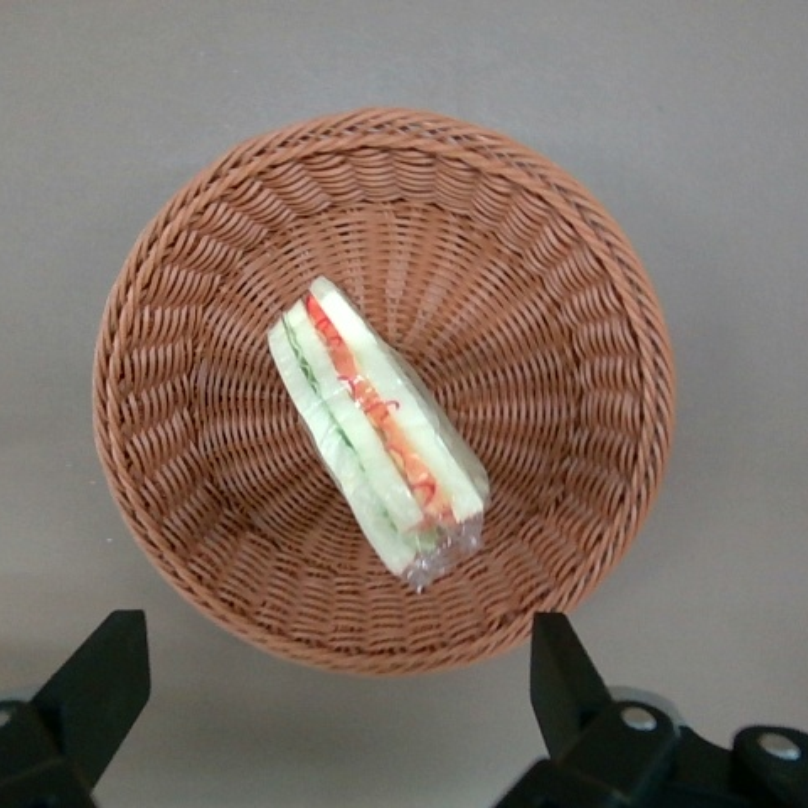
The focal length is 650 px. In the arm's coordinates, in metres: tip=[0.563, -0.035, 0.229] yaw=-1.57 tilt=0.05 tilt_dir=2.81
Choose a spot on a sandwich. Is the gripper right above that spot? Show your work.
Sandwich: at (374, 423)
Where the gripper would land: (367, 480)
Error right in the picture ≈ 0.002 m
Error up in the picture ≈ 0.021 m
Picture right, in the arm's axes = (cos(yaw), sin(yaw)) = (cos(-1.57), sin(-1.57)) = (0.001, -1.000)
Picture up, in the arm's axes = (-sin(yaw), cos(yaw)) = (1.000, 0.001)
Move = error right × picture right + error up × picture up = 0.002 × (0.001, -1.000) + 0.021 × (1.000, 0.001) = (0.021, -0.002) m
Target = tip + move = (0.563, -0.035) + (0.021, -0.002) = (0.584, -0.037) m
Distance to move = √(0.021² + (-0.002)²) = 0.021 m
Lined up (within 0.02 m)? 0.021 ≥ 0.02, so no
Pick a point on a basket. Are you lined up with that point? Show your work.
Basket: at (204, 504)
Where the gripper would land: (367, 480)
Error right in the picture ≈ -0.099 m
Error up in the picture ≈ -0.044 m
Picture right, in the arm's axes = (cos(yaw), sin(yaw)) = (cos(-1.57), sin(-1.57)) = (0.001, -1.000)
Picture up, in the arm's axes = (-sin(yaw), cos(yaw)) = (1.000, 0.001)
Move = error right × picture right + error up × picture up = -0.099 × (0.001, -1.000) + (-0.044) × (1.000, 0.001) = (-0.044, 0.099) m
Target = tip + move = (0.563, -0.035) + (-0.044, 0.099) = (0.519, 0.064) m
Distance to move = √((-0.044)² + 0.099²) = 0.108 m
Lined up (within 0.02 m)? 0.108 ≥ 0.02, so no
